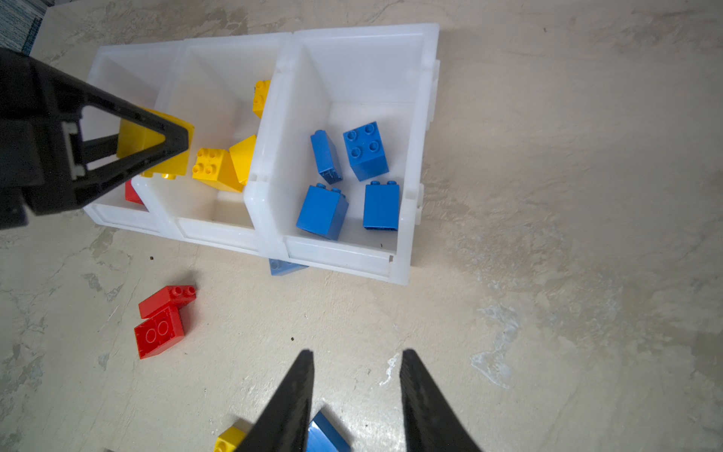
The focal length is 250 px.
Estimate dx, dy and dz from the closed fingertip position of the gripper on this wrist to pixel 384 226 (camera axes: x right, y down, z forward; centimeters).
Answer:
(2.5, -4.7, 13.5)

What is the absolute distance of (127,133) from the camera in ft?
0.587

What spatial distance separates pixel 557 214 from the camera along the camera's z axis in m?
0.214

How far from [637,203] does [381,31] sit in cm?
24.0

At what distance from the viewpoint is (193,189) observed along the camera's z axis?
0.267 metres

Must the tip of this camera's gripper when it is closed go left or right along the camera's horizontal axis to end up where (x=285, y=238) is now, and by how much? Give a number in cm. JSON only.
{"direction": "left", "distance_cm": 6.1}

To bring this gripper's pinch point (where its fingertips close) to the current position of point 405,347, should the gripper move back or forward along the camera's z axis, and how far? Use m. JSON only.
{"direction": "forward", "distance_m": 0.129}

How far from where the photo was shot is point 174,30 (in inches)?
15.10

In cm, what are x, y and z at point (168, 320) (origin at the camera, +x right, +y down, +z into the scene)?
(-19.9, 9.6, 26.6)

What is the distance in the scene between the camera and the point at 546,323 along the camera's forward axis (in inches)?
7.96

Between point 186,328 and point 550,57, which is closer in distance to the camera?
point 550,57

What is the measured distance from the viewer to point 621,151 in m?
0.212

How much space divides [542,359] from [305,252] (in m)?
0.206

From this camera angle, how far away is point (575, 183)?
0.215 m

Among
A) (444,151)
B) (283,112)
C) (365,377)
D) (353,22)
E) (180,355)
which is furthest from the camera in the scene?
(353,22)

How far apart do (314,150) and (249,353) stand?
20.0cm

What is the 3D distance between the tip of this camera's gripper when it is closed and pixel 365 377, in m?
0.154

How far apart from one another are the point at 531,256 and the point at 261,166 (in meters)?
0.232

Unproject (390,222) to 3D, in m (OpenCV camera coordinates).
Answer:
(0.029, 0.000, 0.228)

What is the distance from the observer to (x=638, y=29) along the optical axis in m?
0.227

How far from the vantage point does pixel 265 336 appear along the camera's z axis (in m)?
0.256

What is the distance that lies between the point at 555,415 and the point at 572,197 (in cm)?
16.1

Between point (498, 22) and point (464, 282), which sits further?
point (498, 22)

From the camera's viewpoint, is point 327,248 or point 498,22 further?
point 498,22

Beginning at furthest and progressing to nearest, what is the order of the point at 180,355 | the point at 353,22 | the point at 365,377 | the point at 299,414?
the point at 353,22 → the point at 180,355 → the point at 365,377 → the point at 299,414

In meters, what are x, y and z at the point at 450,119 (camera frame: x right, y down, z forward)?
(0.092, -0.095, 0.252)

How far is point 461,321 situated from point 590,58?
0.253 metres
